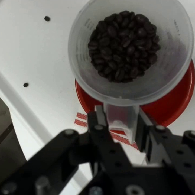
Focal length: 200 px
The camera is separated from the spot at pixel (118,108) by 16 centimeters.
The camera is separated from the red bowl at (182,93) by 28 centimeters.
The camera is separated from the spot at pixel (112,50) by 16 centimeters.
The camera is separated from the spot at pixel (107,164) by 9 centimeters.
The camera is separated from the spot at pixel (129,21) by 16 centimeters.
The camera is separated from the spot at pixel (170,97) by 30 centimeters.
